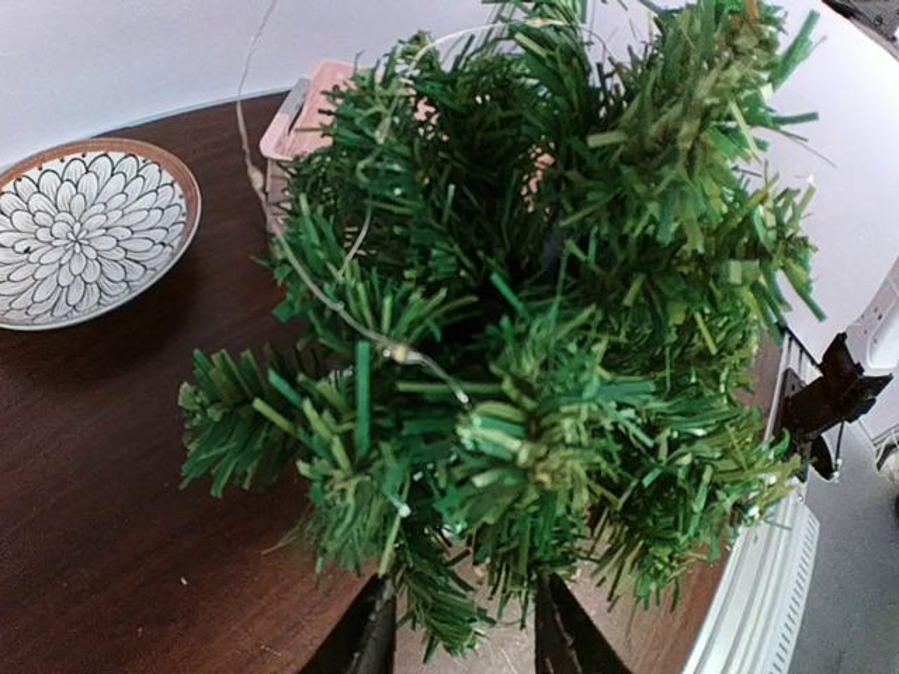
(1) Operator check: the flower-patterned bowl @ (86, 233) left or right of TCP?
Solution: left
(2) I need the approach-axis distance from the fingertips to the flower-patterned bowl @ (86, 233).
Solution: roughly 8.8 in
